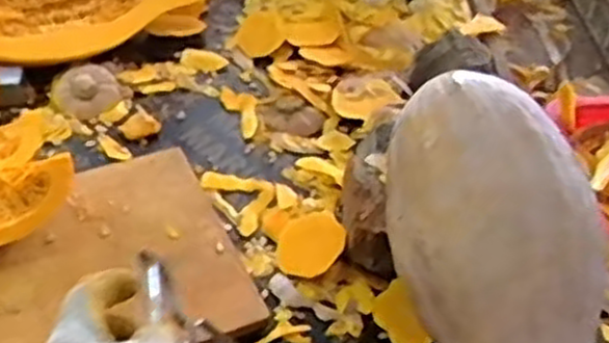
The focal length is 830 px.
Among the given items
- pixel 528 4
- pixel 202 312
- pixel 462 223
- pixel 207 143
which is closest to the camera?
pixel 462 223

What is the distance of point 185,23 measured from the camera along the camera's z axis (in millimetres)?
1251

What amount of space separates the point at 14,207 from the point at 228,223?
23.5 centimetres

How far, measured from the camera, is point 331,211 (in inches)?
38.71

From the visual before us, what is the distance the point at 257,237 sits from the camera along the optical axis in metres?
0.943

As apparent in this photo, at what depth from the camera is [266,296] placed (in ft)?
2.870

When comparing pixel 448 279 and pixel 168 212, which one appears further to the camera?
pixel 168 212

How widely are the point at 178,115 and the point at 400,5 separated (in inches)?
16.19

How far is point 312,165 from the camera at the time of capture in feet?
3.373

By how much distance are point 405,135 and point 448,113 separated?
0.043 m

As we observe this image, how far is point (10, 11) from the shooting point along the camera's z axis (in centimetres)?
110.6

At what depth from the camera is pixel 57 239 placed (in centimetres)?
88.8

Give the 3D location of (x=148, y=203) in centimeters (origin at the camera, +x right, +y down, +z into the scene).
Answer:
(-17.9, 3.6, 94.5)

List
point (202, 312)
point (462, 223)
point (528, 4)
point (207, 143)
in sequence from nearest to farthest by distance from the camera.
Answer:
1. point (462, 223)
2. point (202, 312)
3. point (207, 143)
4. point (528, 4)

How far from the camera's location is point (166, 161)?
99.2 centimetres

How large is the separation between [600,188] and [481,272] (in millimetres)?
485

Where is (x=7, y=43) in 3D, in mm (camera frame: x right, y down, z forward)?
(-387, -167, 1084)

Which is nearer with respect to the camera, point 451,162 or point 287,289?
point 451,162

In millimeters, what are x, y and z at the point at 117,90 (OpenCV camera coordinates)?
(-244, -105, 1085)

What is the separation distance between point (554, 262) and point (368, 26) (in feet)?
2.117

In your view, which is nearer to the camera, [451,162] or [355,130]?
[451,162]

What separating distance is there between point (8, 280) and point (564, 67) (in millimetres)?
1336

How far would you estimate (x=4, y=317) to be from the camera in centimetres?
81.4
